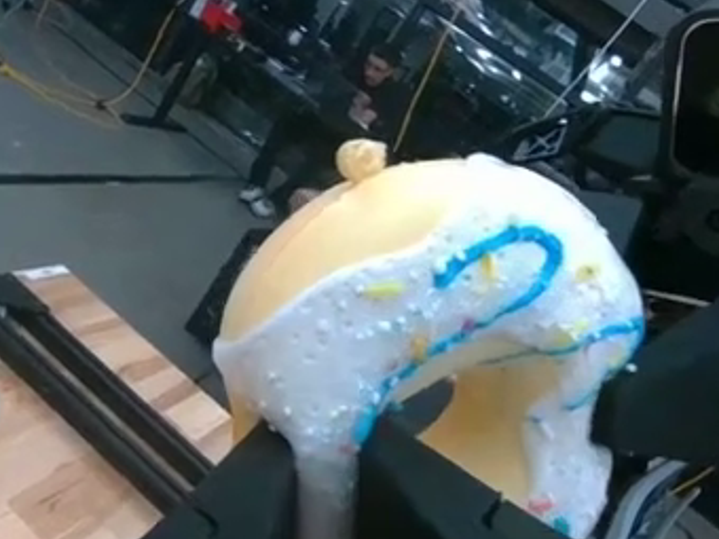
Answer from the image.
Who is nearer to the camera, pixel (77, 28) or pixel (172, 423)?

Pixel (172, 423).

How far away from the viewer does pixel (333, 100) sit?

444 cm.

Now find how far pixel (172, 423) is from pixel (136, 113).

463 cm.

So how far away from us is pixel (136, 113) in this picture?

486 cm.

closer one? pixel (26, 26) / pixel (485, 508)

Pixel (485, 508).

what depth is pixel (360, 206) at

11 cm.

